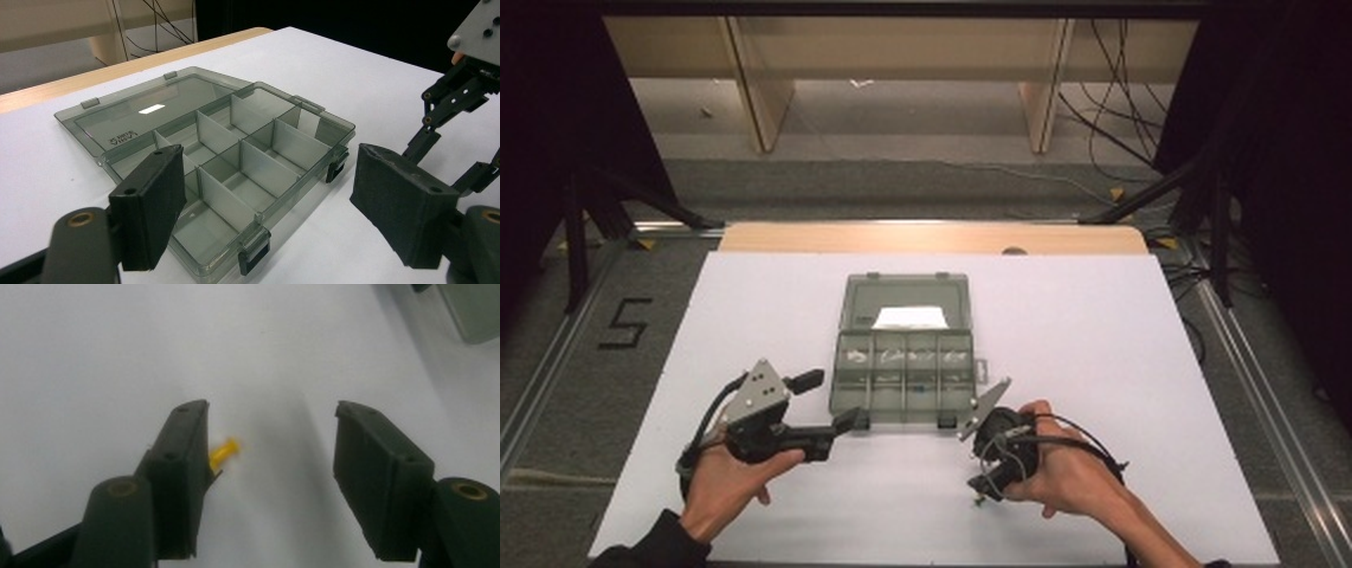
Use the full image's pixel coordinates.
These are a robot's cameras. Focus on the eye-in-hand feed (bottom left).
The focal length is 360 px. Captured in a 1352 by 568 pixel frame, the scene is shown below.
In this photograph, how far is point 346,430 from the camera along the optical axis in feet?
0.294

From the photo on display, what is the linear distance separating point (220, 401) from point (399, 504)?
0.074 meters

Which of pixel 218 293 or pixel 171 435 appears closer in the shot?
pixel 171 435

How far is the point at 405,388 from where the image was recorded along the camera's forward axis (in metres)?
0.129

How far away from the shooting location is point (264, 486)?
0.129 m

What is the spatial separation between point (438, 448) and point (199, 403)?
0.088 m

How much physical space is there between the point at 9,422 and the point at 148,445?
0.175ft

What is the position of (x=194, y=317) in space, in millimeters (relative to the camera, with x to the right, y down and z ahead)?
(-21, -40, 129)

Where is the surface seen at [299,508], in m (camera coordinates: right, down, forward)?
(0.017, 0.029, 0.129)

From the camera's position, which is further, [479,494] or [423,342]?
[423,342]

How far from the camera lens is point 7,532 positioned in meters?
0.129

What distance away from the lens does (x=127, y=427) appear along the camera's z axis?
129 mm

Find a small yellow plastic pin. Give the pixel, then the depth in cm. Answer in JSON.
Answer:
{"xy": [223, 452], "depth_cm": 12.9}

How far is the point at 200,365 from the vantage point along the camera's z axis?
0.129 meters

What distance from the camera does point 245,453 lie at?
0.129 m

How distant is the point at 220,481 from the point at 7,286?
110 mm

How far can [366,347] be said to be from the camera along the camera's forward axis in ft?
0.422
